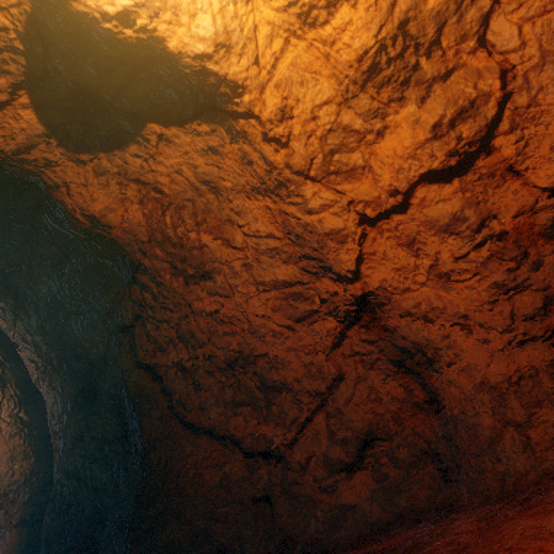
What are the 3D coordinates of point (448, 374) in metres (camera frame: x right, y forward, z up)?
(1.33, 3.78, -0.77)

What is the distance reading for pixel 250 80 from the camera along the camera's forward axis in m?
3.81

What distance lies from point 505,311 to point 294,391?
2.06m

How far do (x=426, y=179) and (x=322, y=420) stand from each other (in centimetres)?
230

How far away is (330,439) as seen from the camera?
4.22 meters

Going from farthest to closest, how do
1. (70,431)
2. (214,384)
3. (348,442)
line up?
(70,431), (214,384), (348,442)

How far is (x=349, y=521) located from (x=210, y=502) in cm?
136

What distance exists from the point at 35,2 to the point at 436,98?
3177 millimetres

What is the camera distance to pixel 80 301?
6.80 m

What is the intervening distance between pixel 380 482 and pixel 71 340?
5.30 m

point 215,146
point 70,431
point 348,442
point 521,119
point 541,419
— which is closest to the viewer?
point 541,419

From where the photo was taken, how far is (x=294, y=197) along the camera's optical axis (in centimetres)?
420

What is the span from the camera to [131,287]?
5.76 metres

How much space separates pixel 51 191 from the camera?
5.10 metres

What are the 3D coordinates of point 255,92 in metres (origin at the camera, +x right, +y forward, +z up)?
(-0.20, 3.87, 1.53)

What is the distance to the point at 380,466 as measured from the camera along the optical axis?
4.01 m

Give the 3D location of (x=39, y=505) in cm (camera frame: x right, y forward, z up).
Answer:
(-402, 754, -386)

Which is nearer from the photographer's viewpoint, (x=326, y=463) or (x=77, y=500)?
(x=326, y=463)

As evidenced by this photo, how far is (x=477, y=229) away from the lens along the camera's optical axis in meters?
3.62

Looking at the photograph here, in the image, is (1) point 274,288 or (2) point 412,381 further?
(1) point 274,288

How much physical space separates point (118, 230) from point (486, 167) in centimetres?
377

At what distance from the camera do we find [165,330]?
5.52m

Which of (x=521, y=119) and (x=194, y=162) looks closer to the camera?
(x=521, y=119)
